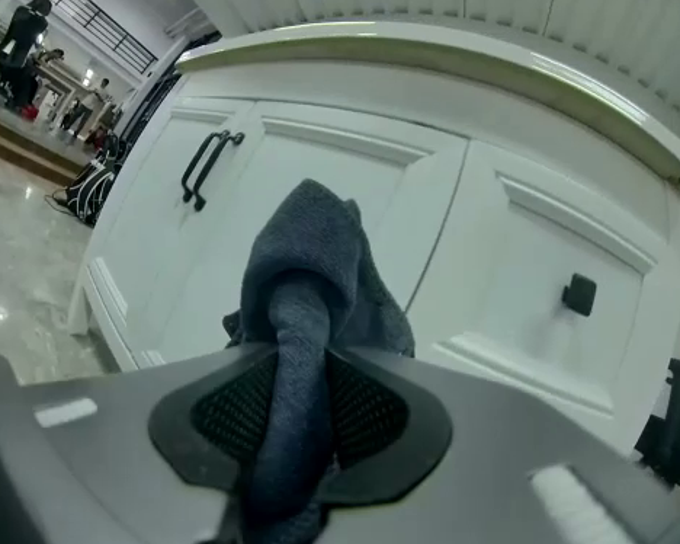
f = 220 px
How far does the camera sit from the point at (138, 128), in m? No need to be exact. 2.63 m
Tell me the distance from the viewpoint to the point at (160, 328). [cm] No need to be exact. 23 cm
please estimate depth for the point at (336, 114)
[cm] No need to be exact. 21 cm
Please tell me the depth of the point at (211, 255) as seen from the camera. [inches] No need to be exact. 9 in
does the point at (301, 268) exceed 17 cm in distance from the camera no
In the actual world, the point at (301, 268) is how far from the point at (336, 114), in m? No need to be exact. 0.21 m
